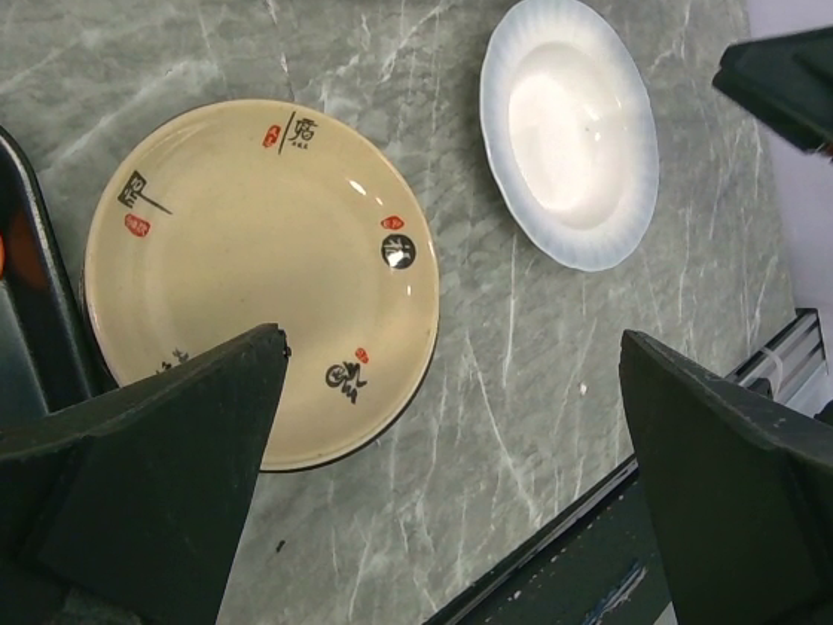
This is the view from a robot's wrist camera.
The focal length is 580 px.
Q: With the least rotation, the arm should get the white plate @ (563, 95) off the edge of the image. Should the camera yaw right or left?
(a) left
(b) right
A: a
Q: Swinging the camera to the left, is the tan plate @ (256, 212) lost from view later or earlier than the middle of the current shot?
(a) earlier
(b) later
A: b
